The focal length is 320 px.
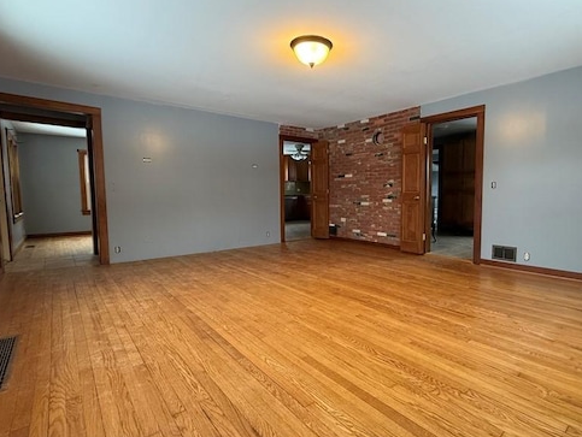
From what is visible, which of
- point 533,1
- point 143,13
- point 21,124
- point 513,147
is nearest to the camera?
point 533,1

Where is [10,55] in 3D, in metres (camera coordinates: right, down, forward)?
(-2.83, -1.67, 3.61)

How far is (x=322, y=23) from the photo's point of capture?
260 cm

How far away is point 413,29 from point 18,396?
3.62 meters

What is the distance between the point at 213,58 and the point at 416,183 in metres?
3.49

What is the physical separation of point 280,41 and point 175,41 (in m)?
0.97

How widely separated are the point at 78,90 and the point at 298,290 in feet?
13.5

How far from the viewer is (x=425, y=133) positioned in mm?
4956

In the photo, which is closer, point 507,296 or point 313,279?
point 507,296

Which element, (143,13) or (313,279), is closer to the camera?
(143,13)

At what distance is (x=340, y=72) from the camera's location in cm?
367

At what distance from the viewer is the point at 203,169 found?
19.0ft

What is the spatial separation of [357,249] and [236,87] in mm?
3338

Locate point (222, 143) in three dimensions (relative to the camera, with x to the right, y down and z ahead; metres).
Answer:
(-1.20, -1.36, 5.95)

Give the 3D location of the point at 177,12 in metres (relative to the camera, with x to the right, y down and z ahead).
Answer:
(-0.86, -1.60, 2.58)

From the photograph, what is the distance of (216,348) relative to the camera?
2.22 meters

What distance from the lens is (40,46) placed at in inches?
131

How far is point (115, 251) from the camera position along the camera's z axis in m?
5.12

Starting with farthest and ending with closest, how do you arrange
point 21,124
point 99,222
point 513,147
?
1. point 21,124
2. point 99,222
3. point 513,147

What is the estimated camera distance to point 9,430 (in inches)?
62.1

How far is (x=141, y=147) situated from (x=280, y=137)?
259 centimetres

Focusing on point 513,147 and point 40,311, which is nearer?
point 40,311

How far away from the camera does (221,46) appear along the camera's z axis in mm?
3130
